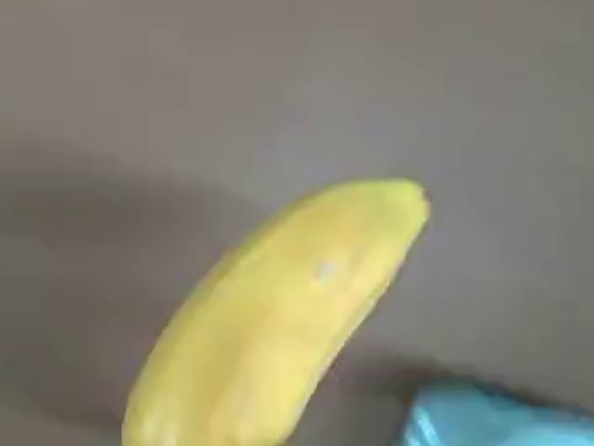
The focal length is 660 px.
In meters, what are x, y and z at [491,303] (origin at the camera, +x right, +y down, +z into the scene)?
(0.131, 0.055, 0.456)

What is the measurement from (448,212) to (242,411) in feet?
1.115

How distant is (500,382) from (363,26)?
256 mm

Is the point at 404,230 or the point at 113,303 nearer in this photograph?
the point at 404,230

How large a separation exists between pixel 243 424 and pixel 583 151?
0.398 m

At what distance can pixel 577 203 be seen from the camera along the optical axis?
0.465 metres

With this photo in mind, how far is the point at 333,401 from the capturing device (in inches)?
17.27

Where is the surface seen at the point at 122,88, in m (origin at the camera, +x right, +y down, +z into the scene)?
(-0.115, -0.088, 0.421)

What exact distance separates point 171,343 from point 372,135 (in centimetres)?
32.0

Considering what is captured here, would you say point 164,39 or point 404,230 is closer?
point 404,230

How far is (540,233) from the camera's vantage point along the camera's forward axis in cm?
46.2

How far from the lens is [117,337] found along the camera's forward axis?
42.8 centimetres

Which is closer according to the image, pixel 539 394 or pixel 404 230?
pixel 404 230

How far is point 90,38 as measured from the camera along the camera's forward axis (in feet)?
1.367

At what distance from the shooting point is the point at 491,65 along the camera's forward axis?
45.1 cm

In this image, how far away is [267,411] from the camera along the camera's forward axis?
136mm

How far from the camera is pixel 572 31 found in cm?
45.7

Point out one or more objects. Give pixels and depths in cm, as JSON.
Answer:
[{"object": "banana", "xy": [255, 330], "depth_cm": 14.0}]
